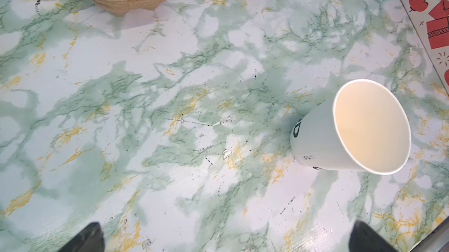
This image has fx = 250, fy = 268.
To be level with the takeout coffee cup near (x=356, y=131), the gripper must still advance 19.2 centimetres.
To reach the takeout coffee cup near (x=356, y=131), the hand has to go right.
